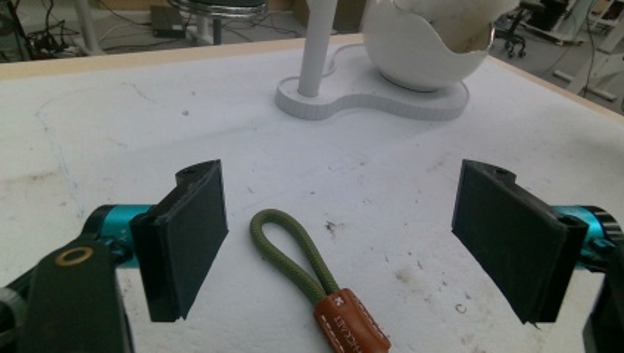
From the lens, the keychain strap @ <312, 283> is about 16.2 centimeters away.
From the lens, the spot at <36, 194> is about 17.6 centimeters away.
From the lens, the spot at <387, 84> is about 35.0 centimeters away.
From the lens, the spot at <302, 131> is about 27.2 centimeters away.
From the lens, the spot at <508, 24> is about 342.6 centimeters away.
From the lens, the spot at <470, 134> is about 33.0 centimeters away.
